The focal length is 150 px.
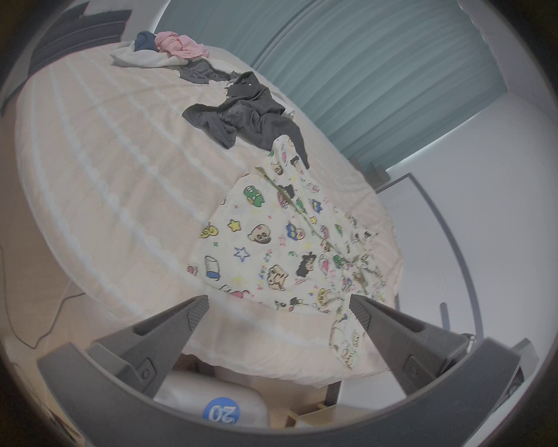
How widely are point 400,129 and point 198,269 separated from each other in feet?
6.347

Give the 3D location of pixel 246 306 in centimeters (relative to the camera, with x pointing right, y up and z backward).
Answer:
(-4.7, -12.0, -20.0)

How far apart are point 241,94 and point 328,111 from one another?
1210 mm

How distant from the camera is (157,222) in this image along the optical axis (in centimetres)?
16.8

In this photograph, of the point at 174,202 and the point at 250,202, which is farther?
the point at 250,202

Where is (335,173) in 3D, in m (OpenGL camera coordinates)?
(0.321, 0.283, -0.789)

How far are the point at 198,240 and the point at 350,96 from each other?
164.9 centimetres

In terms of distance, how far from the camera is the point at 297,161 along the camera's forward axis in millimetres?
450

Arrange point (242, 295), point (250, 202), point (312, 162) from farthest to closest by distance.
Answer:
1. point (312, 162)
2. point (250, 202)
3. point (242, 295)

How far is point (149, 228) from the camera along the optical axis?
0.158m

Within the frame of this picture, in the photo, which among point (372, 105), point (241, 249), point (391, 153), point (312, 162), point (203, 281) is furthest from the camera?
point (391, 153)

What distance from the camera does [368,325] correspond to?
6.6cm

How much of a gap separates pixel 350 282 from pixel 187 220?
431mm

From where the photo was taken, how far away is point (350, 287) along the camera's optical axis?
1.278 ft

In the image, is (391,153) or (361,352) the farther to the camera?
(391,153)

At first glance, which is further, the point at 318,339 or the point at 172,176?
the point at 318,339

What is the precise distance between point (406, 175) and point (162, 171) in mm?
1761

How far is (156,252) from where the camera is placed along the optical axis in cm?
15.4

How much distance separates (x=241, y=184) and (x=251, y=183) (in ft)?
0.080

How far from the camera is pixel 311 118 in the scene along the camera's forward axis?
1.297 metres

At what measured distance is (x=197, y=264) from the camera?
18.1 centimetres

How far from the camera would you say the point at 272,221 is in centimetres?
30.3

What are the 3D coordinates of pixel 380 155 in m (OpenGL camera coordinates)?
(1.154, 0.770, -1.408)
